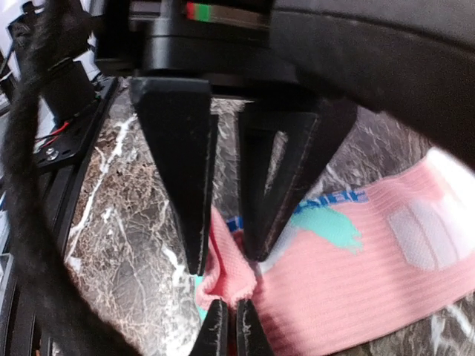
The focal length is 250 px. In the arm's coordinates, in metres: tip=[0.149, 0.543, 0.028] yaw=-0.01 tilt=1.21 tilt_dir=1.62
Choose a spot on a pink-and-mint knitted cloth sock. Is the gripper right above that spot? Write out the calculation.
Pink-and-mint knitted cloth sock: pixel (365, 261)
Spot straight below the gripper: (232, 309)
Offset right in the picture ~ 0.065 m
Offset up in the picture ~ 0.019 m
Picture right, in the arm's axes = (cos(yaw), sin(yaw)) = (cos(-0.01), sin(-0.01)) = (1.000, -0.010)
Picture up, in the arm's axes = (-sin(yaw), cos(yaw)) = (0.010, 1.000)
Move = offset right * picture right + offset up * picture up = 0.065 * (1.000, -0.010) + 0.019 * (0.010, 1.000) = (0.065, 0.018) m
Target = tip + move = (0.149, 0.543) + (0.065, 0.018) = (0.214, 0.561) m
Length of the move = sqrt(0.065**2 + 0.018**2) = 0.067 m
Lined up (within 0.02 m)? 0.067 >= 0.02, so no
